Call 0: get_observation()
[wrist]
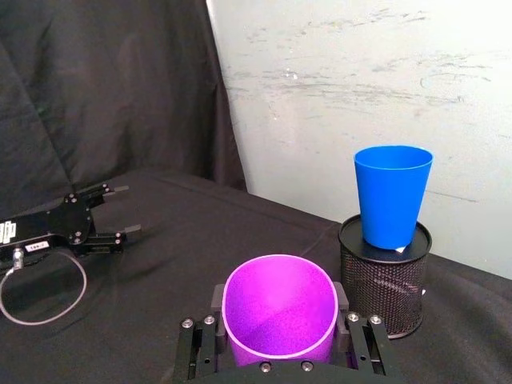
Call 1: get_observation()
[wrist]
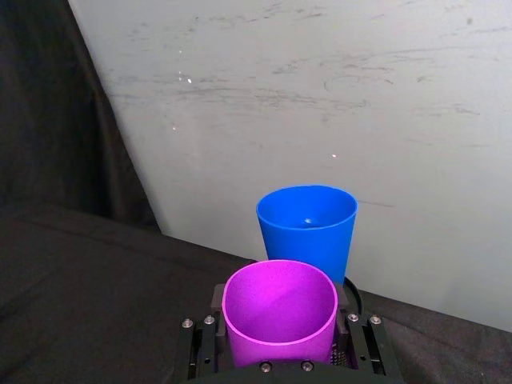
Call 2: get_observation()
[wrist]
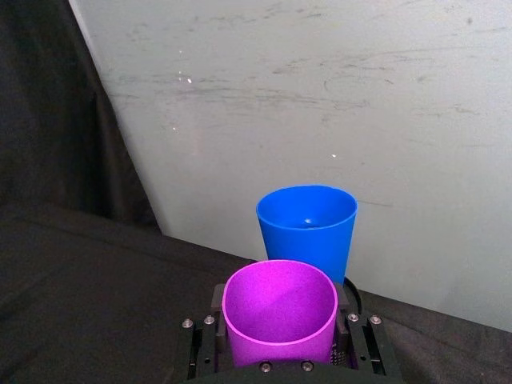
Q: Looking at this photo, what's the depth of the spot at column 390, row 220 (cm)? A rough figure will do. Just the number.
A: 60
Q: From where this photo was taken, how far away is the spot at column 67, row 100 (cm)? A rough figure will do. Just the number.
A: 73
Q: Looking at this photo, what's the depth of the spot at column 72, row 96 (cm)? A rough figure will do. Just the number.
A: 74
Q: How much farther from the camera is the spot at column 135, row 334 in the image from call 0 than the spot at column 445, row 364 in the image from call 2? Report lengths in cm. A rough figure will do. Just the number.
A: 8
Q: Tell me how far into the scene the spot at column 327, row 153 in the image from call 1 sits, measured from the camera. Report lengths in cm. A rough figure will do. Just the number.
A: 60
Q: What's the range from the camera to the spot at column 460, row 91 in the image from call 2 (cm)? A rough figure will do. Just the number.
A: 44
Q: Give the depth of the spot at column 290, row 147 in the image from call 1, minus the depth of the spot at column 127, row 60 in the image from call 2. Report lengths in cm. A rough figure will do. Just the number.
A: -12
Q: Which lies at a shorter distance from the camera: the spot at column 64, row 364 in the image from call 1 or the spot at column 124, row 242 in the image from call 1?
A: spot at column 64, row 364 in the image from call 1
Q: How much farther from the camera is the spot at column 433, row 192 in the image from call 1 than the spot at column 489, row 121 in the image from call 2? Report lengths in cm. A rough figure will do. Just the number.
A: 9
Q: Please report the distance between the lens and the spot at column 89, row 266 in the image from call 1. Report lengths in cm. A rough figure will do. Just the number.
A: 46
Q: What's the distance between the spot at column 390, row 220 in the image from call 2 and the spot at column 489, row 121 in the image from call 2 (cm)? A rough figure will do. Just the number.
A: 23
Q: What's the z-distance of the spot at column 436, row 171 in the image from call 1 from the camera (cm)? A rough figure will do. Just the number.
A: 51
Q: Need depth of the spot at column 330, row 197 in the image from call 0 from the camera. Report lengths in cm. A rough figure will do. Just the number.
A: 86
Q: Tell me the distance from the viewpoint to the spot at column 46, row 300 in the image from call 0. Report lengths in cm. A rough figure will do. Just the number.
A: 42
